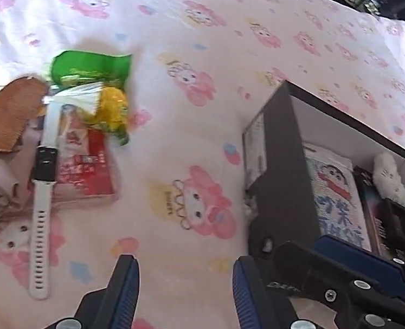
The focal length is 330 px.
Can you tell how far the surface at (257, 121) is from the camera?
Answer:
~44.8 cm
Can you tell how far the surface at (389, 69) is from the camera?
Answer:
~92.8 cm
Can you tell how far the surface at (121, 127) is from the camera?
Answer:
~34.4 cm
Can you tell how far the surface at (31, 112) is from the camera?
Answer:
~30.2 cm
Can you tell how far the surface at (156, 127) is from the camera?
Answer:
~38.7 cm
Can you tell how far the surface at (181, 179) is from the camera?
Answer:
~36.2 cm
